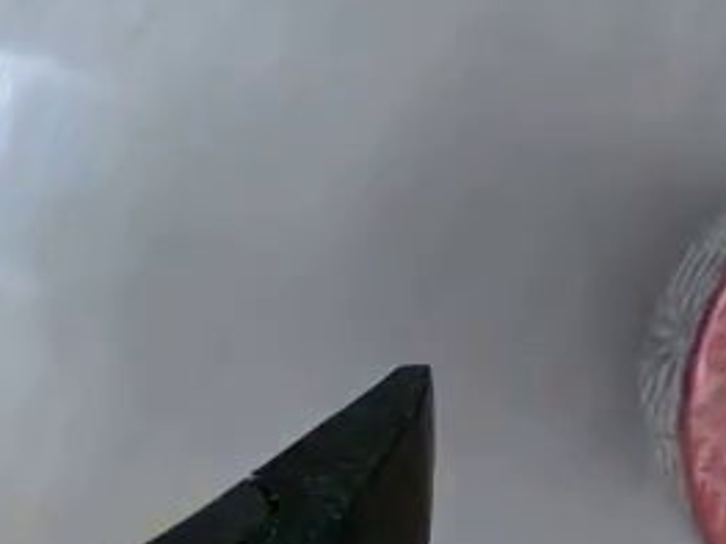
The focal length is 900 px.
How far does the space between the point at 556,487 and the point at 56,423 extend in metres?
0.134

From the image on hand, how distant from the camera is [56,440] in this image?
0.757ft

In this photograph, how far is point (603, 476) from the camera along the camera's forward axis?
0.257 m

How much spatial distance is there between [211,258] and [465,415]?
0.264 feet

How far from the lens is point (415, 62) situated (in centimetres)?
23.9

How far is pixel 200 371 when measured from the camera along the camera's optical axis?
0.776ft

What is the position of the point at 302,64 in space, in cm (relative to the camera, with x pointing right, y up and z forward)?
(-1.5, 5.3, 23.5)

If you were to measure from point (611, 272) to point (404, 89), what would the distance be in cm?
8.0

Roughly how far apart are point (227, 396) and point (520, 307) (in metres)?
0.082

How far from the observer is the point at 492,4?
0.241 m

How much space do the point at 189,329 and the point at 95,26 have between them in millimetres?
77

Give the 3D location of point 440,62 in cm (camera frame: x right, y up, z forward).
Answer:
(2.1, 5.7, 24.0)

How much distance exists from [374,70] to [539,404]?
10.4 centimetres

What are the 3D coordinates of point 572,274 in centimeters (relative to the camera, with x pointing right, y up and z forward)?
(6.1, -0.1, 25.2)

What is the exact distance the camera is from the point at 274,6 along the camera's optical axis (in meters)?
0.232

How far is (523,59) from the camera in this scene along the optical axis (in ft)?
0.799

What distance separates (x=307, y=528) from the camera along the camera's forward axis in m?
0.067

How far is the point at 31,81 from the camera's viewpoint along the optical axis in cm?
22.5
